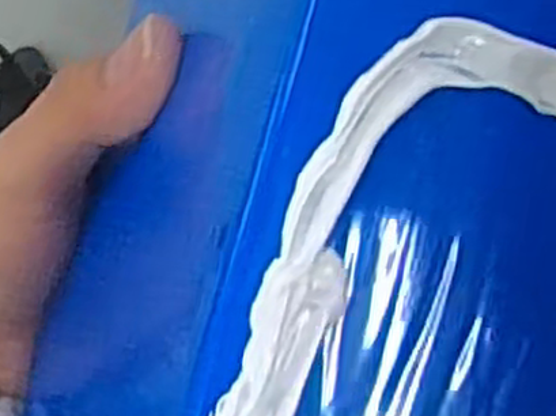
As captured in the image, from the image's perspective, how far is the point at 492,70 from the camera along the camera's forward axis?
0.511ft

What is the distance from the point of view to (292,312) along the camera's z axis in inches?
6.02

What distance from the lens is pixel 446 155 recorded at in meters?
0.16

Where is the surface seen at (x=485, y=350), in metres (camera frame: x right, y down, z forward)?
(0.033, 0.023, 0.171)

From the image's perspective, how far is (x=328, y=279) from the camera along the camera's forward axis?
15.4 cm

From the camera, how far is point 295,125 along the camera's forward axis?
15.0 cm

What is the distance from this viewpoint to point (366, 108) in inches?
5.92

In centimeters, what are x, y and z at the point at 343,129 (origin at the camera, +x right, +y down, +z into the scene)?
(1.0, -1.2, 15.0)

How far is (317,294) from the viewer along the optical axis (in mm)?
154

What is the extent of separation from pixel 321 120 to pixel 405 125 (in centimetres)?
1.3

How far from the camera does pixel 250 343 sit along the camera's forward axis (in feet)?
0.50

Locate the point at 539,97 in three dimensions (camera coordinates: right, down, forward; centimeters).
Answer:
(4.1, -1.8, 16.1)

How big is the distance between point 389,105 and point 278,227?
2.5 centimetres

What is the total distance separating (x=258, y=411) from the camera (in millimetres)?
155
